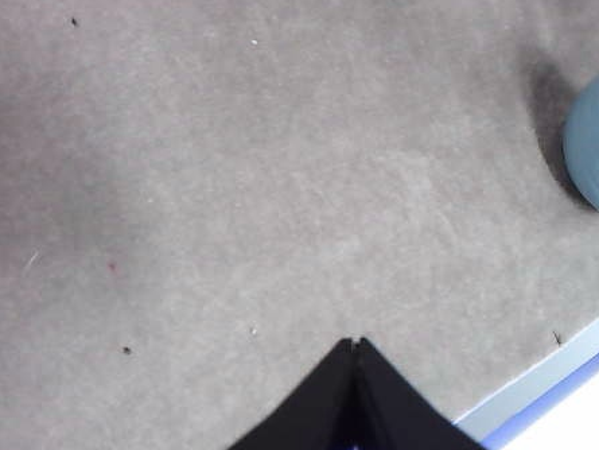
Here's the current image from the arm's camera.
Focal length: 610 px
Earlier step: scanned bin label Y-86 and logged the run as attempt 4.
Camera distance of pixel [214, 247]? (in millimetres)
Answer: 292 mm.
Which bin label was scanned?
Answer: Y-86
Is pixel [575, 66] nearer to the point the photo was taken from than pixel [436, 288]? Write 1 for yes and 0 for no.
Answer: 0
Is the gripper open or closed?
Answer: The gripper looks closed.
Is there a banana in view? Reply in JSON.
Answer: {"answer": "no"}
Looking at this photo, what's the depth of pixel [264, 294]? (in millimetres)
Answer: 299 mm.
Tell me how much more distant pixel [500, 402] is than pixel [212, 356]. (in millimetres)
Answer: 75 mm.
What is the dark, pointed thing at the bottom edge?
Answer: It appears to be the gripper's fingers.
